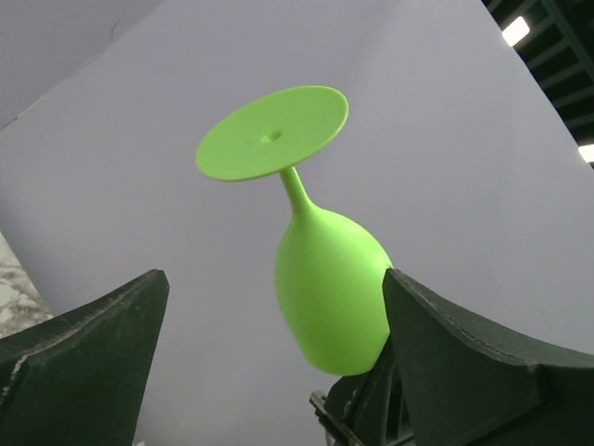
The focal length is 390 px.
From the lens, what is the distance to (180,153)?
28.40 inches

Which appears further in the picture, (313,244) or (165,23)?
(165,23)

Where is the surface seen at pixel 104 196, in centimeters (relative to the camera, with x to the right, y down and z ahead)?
(-37.0, -5.0, 74.9)

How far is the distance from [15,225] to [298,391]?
64.0 centimetres

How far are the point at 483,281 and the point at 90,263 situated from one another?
72.5 cm

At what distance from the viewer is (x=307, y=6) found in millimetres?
671

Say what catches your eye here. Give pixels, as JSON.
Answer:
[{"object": "glass", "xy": [330, 294]}]

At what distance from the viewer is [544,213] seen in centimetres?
63.3

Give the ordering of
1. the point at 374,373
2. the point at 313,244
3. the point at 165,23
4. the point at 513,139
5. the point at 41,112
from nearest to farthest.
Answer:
1. the point at 313,244
2. the point at 374,373
3. the point at 513,139
4. the point at 165,23
5. the point at 41,112

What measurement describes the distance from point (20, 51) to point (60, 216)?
11.78 inches

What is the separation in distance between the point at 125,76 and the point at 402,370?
0.768 meters

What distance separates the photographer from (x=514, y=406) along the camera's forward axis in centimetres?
6.2

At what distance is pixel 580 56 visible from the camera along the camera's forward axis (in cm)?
207.8

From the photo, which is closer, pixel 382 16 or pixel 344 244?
pixel 344 244

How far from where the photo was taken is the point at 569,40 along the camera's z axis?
2.069 metres

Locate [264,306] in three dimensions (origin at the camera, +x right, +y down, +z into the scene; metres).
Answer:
(-0.059, 0.152, 0.716)

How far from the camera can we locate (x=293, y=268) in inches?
8.96

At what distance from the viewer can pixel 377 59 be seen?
2.160 feet
